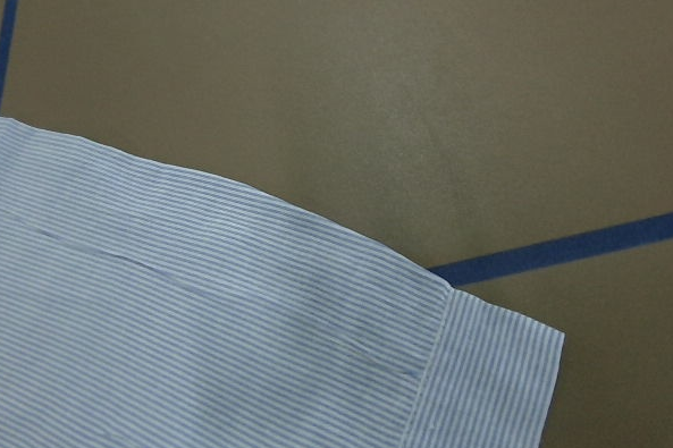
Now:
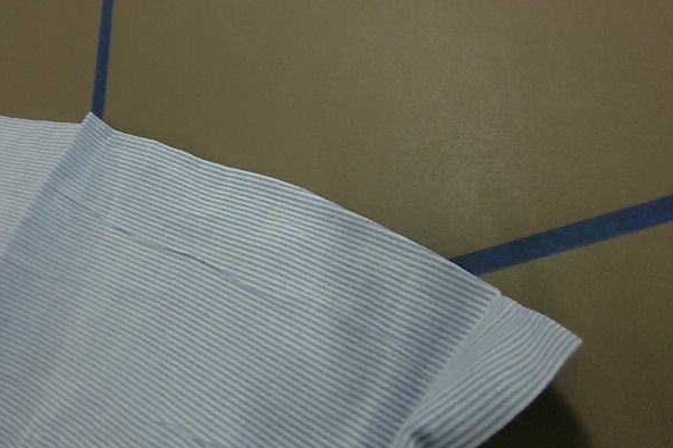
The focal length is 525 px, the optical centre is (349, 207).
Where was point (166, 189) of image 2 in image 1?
[95, 189]
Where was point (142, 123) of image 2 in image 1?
[68, 115]
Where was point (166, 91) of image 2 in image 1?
[93, 80]
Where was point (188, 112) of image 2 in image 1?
[118, 105]
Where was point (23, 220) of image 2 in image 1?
out of view
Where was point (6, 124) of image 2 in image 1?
out of view
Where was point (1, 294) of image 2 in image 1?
out of view
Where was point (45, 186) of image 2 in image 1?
out of view
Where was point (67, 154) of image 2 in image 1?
out of view
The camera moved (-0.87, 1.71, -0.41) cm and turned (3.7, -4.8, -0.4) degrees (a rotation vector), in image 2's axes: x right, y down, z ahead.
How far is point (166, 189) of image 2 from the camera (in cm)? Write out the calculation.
Same point in image 1: (95, 189)
Lens distortion: small
Corrected for the turn = (95, 189) rotated by (-3.7, 4.8, 0.4) degrees = (147, 221)
Disparity in y = 221 − 189 = 32 px
Pixels from centre = 221 − 207 = 14 px
Depth = (focal length × move down − pixels from centre × move ahead) ÷ disparity = (525 × 1.71 − 14 × (-0.41)) ÷ 32 = (897.75 − (-5.74)) ÷ 32 = 903.49 ÷ 32 = 28.2 cm
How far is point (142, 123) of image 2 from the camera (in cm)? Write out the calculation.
Same point in image 1: (68, 115)
Lens distortion: small
Corrected for the turn = (68, 115) rotated by (-3.7, 4.8, 0.4) degrees = (125, 151)
Disparity in y = 151 − 123 = 28 px
Pixels from centre = 151 − 207 = -56 px
Depth = (focal length × move down − pixels from centre × move ahead) ÷ disparity = (525 × 1.71 − (-56) × (-0.41)) ÷ 28 = (897.75 − 22.96) ÷ 28 = 874.79 ÷ 28 = 31.2 cm
